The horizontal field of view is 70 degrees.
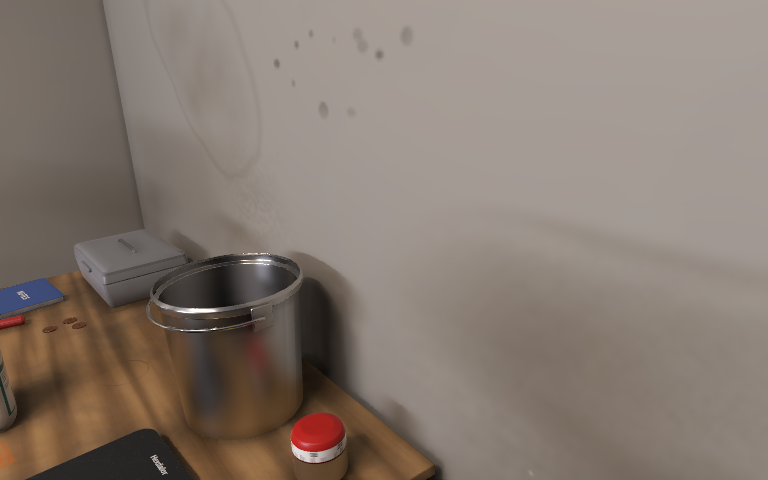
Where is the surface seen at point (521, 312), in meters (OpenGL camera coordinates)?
(0.124, -0.065, -0.493)

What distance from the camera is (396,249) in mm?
626

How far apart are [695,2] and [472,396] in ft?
1.330

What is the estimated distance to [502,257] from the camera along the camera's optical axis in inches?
19.55

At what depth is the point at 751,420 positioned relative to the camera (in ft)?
1.158

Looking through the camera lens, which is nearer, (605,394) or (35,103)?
(605,394)

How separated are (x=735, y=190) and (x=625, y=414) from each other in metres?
0.195

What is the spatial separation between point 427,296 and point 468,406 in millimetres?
124

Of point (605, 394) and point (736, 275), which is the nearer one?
point (736, 275)

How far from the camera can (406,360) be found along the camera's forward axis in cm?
66.1

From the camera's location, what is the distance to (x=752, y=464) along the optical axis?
359mm

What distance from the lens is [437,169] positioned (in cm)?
54.1

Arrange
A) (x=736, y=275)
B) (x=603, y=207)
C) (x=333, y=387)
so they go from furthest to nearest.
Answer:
(x=333, y=387)
(x=603, y=207)
(x=736, y=275)

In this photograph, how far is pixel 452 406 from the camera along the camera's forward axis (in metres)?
0.607

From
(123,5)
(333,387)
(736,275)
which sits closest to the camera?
(736,275)

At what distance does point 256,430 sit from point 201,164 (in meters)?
0.605

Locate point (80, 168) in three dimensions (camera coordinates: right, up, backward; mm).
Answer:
(-835, 197, -1505)

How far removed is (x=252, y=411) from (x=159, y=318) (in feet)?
1.448

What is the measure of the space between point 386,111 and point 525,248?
219mm

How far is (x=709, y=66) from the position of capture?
32.7 cm

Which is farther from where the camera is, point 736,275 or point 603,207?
point 603,207

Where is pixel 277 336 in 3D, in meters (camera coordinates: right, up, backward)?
(-0.131, -0.119, -0.672)

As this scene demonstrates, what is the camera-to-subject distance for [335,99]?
2.162ft
